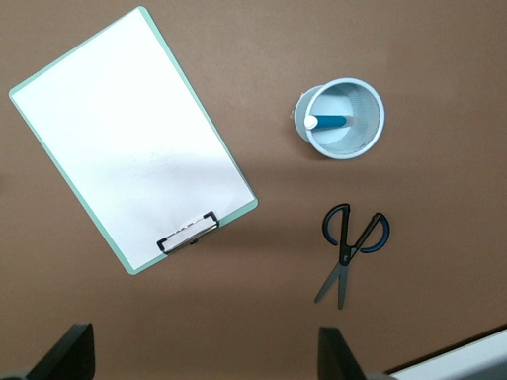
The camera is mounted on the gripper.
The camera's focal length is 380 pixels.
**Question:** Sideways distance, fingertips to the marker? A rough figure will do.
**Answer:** Right by 97 millimetres.

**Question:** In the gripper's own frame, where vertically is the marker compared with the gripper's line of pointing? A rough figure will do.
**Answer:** Up by 111 millimetres.

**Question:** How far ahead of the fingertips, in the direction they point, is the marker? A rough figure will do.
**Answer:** About 260 millimetres.

